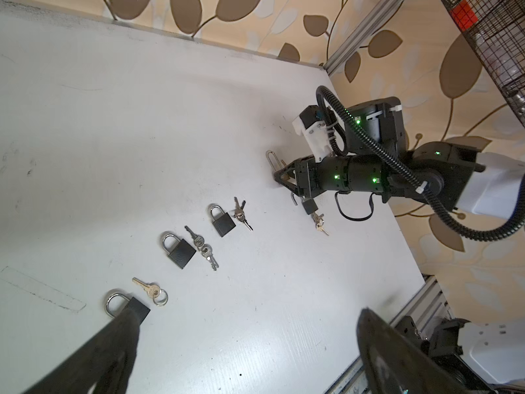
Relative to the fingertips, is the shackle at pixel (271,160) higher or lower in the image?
higher

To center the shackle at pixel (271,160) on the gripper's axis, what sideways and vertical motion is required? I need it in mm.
56 millimetres right, 64 millimetres down

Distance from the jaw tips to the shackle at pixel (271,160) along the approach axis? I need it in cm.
41.2 centimetres

